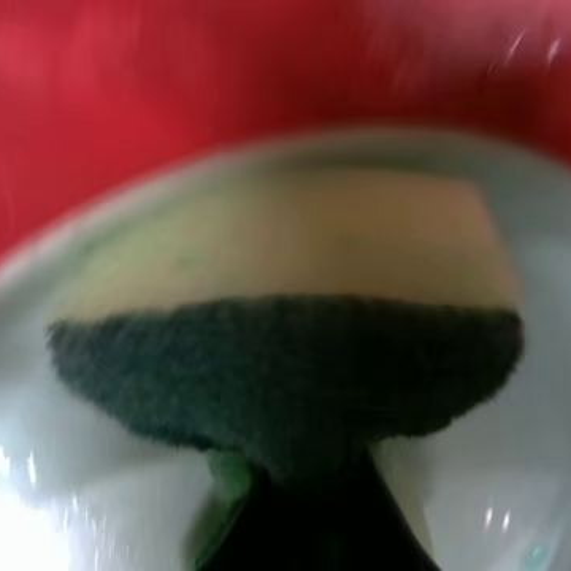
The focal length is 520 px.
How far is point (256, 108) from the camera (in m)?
0.084
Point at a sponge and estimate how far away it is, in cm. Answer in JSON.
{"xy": [287, 324], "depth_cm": 8.7}
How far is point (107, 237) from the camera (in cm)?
8.2
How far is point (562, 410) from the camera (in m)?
0.131
